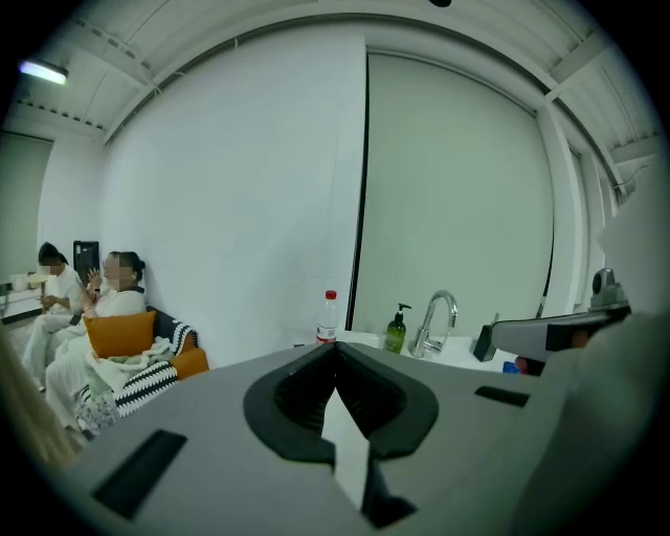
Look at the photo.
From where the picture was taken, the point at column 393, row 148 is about 0.661 m away.
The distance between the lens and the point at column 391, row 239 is 0.702 m.
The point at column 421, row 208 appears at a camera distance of 0.675 m.
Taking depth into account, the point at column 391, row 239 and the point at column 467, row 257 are 0.421 m apart.
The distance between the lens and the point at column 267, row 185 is 0.570 m.
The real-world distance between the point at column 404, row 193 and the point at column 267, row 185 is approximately 0.613 m.
